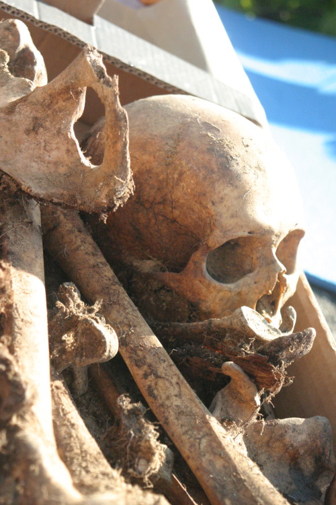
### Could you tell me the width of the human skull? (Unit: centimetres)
About 12.9cm across.

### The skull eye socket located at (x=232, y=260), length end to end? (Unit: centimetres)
Looks like 4.0cm.

